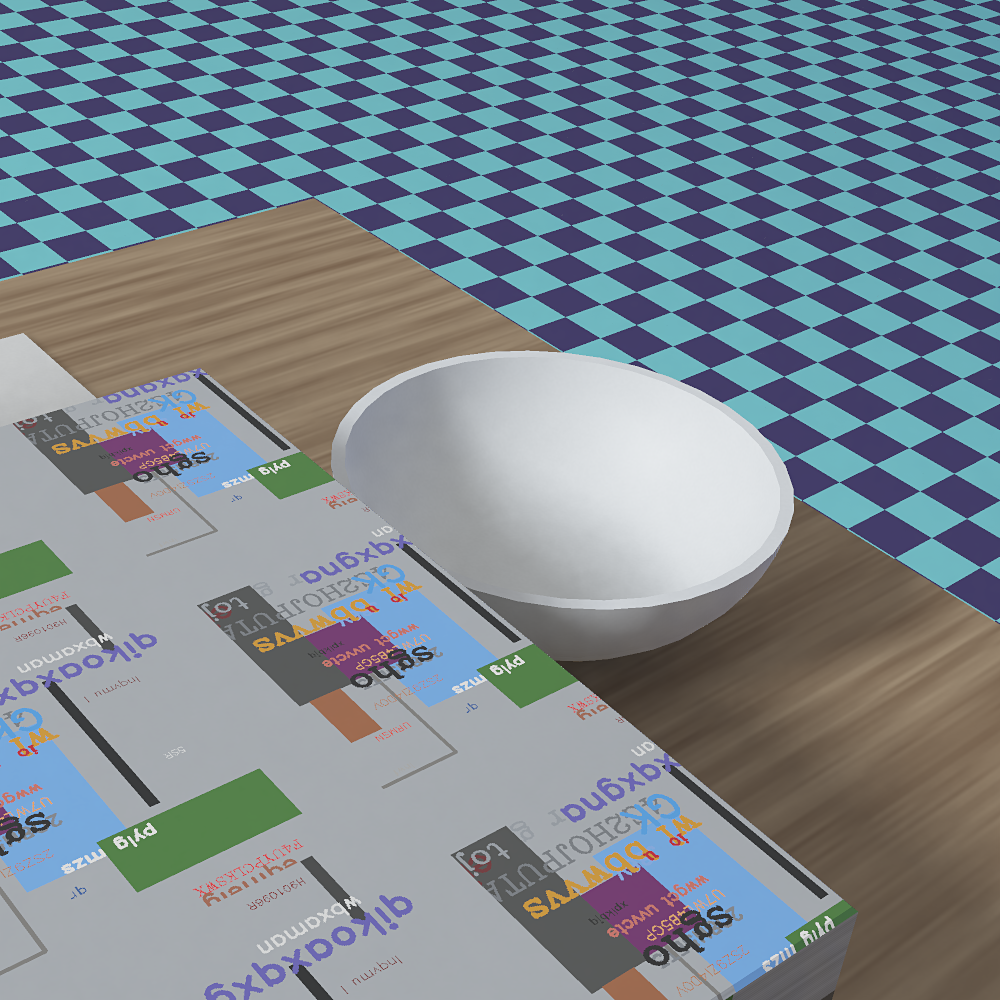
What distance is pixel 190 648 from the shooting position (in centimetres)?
29.1

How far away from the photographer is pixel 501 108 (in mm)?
2534

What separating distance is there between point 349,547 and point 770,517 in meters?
0.109

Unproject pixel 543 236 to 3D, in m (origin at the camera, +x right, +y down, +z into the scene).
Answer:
(0.055, -0.331, 2.195)

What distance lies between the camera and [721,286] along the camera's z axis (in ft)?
6.975

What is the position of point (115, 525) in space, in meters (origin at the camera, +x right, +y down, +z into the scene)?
(-0.070, 0.005, 0.317)

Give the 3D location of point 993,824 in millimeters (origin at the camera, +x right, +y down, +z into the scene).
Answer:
(99, 65, 352)

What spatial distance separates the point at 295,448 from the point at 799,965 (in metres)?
0.146

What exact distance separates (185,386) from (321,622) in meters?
0.082

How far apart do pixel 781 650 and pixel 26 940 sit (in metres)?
0.202

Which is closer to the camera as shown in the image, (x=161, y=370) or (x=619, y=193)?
(x=161, y=370)

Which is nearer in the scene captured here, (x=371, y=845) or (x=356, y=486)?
(x=371, y=845)

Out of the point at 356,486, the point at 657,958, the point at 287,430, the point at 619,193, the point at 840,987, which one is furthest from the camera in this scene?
the point at 619,193

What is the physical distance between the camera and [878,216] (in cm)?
234.2

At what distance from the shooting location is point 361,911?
247 mm

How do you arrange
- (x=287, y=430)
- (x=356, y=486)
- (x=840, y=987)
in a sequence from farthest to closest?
(x=287, y=430)
(x=356, y=486)
(x=840, y=987)

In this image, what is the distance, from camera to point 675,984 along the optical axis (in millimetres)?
241

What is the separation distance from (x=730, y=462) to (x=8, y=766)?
198 millimetres

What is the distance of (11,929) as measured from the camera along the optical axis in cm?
23.8

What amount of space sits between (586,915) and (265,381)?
9.74 inches

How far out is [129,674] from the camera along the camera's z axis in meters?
0.284

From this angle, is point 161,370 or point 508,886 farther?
point 161,370

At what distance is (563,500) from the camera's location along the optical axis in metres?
0.423
